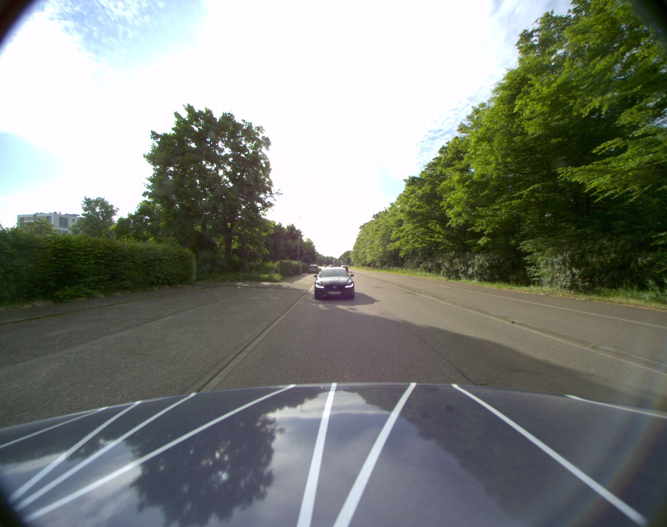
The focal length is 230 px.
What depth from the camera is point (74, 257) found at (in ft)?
25.9

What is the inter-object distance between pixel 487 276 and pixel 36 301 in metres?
21.1

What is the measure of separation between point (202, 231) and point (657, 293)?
26499 mm

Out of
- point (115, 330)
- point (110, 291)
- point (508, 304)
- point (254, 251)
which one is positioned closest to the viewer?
point (115, 330)

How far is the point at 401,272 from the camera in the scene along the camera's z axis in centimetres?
3521

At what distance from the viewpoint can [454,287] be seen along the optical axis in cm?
1802

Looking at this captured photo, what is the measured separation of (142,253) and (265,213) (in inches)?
600

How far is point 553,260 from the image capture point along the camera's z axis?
1040 cm

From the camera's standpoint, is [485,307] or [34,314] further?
[485,307]

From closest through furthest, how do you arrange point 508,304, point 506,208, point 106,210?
point 508,304
point 506,208
point 106,210

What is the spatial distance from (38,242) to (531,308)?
1744cm

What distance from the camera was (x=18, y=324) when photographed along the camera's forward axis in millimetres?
5539

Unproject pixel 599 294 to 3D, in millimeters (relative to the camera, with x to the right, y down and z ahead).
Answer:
(10399, 1101, 9189)

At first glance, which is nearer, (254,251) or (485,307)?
(485,307)

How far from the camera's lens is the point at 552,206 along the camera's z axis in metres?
11.0

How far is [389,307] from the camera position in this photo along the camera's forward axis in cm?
1042

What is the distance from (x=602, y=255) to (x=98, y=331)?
1654cm

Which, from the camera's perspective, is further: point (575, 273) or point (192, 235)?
point (192, 235)

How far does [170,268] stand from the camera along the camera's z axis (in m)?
12.2

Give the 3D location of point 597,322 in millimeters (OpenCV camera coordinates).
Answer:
(7900, 1684, 7044)

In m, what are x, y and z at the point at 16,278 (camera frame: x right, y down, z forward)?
(-8.71, 0.33, 6.42)

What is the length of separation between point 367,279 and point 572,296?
22.5 metres

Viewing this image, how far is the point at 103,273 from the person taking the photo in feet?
28.8
